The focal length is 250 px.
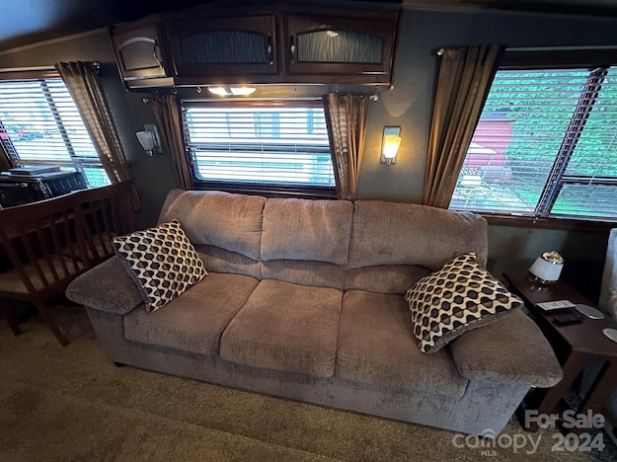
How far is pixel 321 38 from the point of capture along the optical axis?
4.58 ft

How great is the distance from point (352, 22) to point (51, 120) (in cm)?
318

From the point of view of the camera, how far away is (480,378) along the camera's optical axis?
1097mm

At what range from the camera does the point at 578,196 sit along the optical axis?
1.79 meters

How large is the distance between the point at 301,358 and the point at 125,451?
1019 mm

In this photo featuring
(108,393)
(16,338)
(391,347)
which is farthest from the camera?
(16,338)

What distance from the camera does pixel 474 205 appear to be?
2001 millimetres

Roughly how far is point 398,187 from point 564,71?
1208 millimetres

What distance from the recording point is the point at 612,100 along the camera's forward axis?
5.08 ft

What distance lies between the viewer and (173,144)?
2232mm

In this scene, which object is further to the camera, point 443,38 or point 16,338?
point 16,338

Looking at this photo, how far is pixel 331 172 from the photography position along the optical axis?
2.12m

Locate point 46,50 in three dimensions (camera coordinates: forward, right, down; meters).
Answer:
(2.26, -2.37, -1.64)

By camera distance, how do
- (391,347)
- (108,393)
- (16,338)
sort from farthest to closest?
(16,338), (108,393), (391,347)

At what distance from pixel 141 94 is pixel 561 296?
351cm

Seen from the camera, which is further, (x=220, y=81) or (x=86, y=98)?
(x=86, y=98)

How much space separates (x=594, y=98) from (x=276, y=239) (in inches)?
89.6

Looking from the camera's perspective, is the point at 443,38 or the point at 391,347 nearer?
the point at 391,347

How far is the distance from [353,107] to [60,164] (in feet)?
10.7

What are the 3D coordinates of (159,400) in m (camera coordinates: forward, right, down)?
(1.50, -0.90, 1.03)

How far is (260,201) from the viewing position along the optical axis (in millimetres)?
1897

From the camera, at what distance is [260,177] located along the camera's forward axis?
7.56 ft

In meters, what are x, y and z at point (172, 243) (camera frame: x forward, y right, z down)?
(1.71, -0.94, 0.09)
